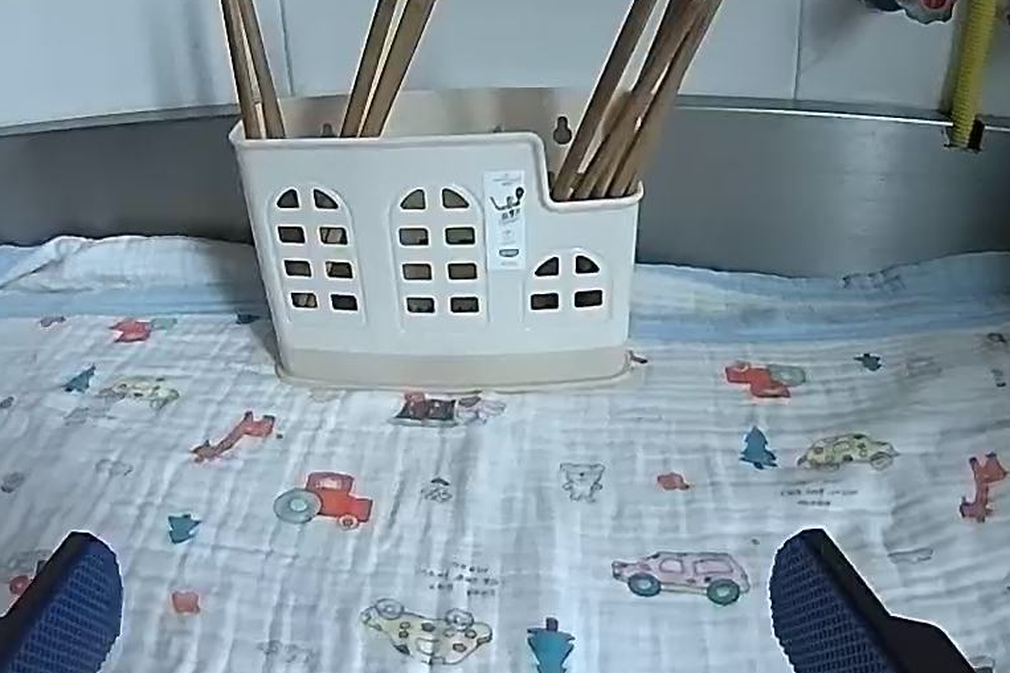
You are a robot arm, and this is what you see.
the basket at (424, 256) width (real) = 18.6 cm
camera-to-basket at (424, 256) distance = 38.7 cm
